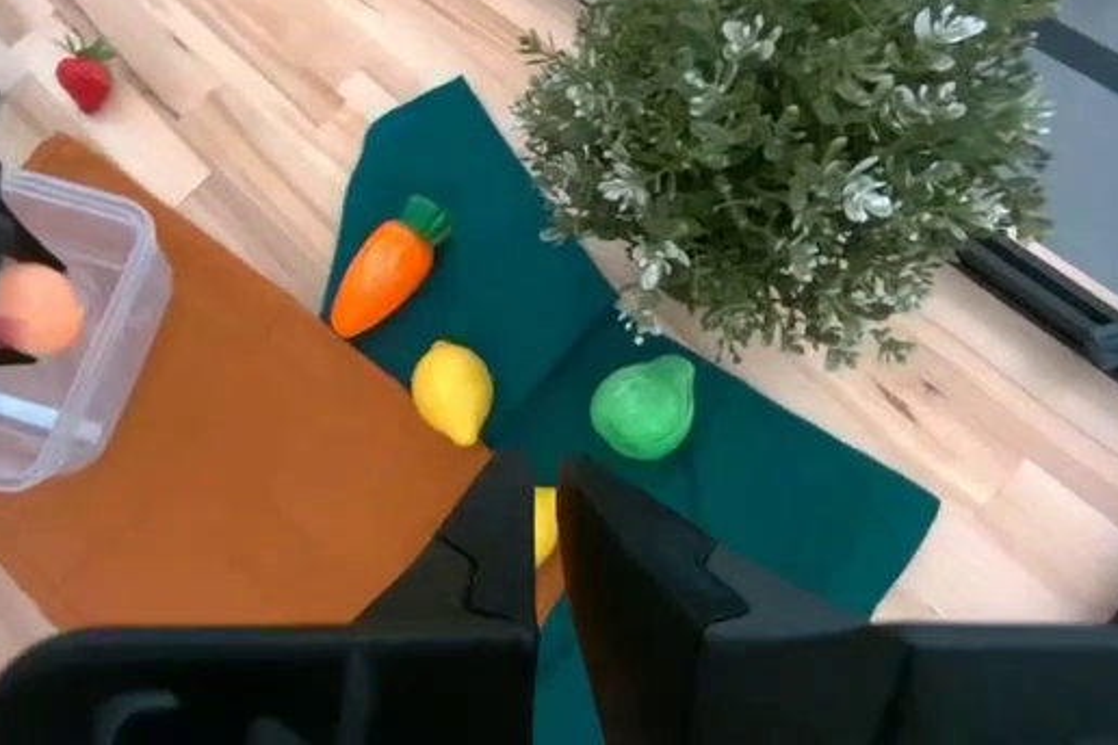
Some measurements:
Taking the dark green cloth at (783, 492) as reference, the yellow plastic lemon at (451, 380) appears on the left side in the photo.
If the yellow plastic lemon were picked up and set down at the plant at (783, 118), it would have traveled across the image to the right.
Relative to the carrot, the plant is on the right in the image.
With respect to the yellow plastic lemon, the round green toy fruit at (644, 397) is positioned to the right in the frame.
